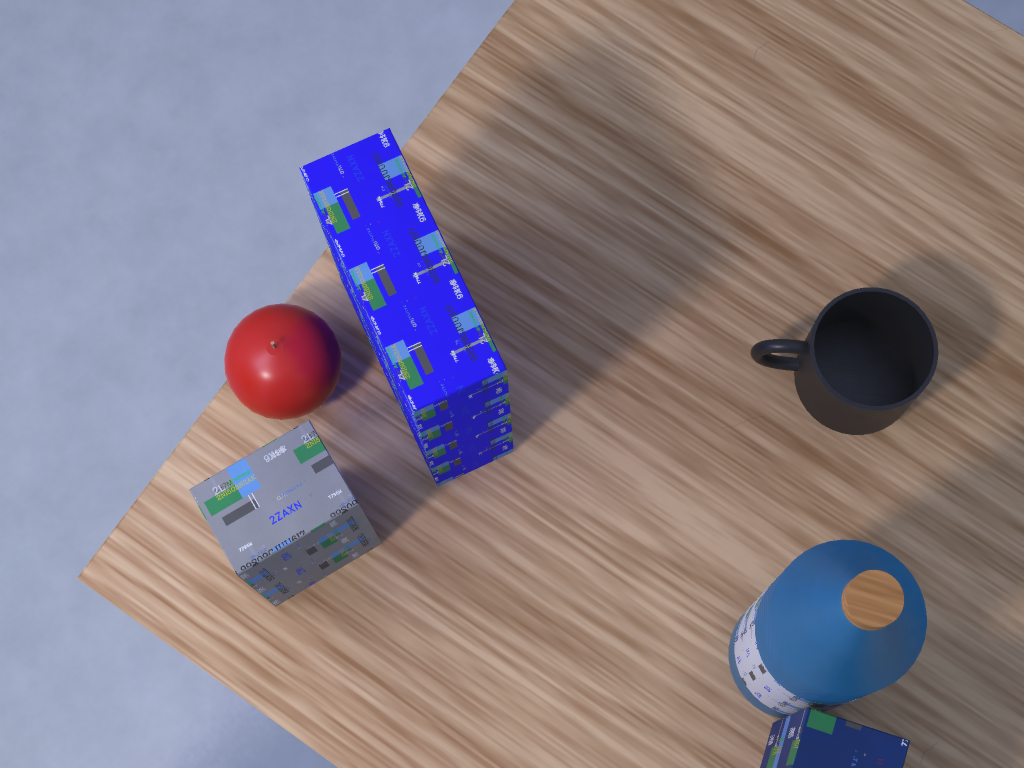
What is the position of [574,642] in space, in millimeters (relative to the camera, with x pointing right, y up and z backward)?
(44, -182, -1186)

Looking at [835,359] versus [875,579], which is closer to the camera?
[875,579]

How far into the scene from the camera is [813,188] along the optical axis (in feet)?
4.163

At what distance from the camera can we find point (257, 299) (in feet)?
6.699

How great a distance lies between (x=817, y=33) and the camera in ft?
4.268

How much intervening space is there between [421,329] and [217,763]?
1046mm

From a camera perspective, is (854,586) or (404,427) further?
(404,427)

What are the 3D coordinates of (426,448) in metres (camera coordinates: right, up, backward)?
(-0.055, -0.042, -1.093)

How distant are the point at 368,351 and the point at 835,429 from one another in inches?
13.60

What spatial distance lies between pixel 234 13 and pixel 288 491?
1225 mm

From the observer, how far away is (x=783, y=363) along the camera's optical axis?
3.973ft

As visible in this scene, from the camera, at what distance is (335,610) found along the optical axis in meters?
1.195

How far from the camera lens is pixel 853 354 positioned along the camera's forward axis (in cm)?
123.1

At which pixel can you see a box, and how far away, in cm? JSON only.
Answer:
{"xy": [413, 305], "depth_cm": 101.0}

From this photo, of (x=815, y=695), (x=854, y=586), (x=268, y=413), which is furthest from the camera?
(x=268, y=413)

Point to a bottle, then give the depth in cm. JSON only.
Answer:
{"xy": [829, 630], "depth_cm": 91.4}

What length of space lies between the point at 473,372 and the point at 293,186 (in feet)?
3.713

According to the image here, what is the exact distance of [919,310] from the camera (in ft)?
3.822

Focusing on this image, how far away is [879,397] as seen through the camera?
48.14 inches
